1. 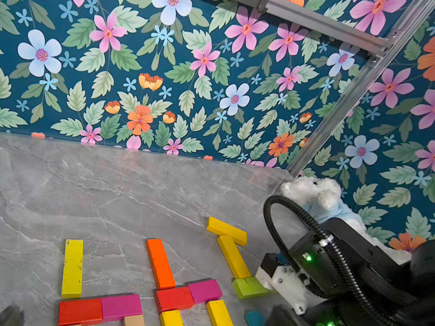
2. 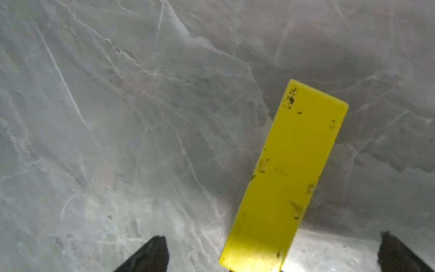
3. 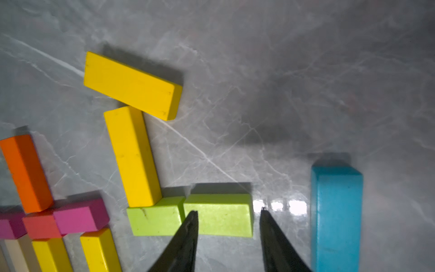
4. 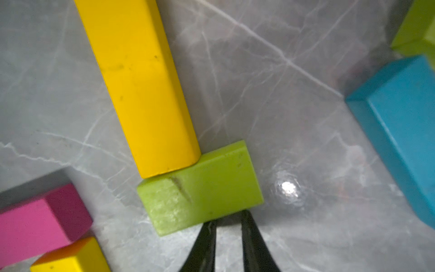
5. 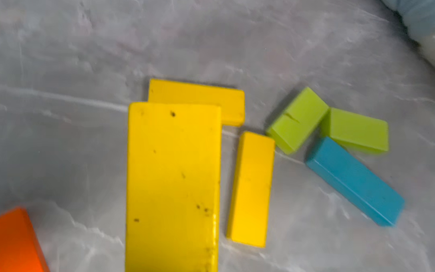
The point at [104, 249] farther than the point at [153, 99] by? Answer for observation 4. 3.2 centimeters
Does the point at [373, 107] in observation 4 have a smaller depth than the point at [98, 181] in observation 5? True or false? True
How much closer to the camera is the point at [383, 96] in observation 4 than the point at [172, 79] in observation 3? 7.0 centimeters
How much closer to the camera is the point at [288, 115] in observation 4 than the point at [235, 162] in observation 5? 17.2 centimeters
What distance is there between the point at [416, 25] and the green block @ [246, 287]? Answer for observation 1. 69.2 centimeters
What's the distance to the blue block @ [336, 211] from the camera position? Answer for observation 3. 11.1 centimeters
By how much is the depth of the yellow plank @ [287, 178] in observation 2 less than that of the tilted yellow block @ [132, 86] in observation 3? 3.3 centimeters
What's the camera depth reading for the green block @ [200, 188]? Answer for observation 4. 7.7 centimeters
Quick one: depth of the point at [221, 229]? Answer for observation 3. 13.4 centimeters
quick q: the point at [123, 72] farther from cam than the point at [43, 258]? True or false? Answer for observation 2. False
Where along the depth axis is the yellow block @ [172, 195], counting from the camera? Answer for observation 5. 7.8 centimeters
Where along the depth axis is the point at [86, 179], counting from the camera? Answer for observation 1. 51.0 centimeters
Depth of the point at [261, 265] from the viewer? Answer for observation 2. 10.7 centimeters
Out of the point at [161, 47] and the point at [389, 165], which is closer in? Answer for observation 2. The point at [389, 165]
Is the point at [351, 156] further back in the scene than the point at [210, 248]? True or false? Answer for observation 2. False
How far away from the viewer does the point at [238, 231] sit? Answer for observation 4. 9.8 centimeters
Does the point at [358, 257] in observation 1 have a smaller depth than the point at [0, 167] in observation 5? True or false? False
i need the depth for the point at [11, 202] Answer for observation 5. 19.1 centimeters
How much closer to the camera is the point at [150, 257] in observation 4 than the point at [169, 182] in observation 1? 52.8 centimeters
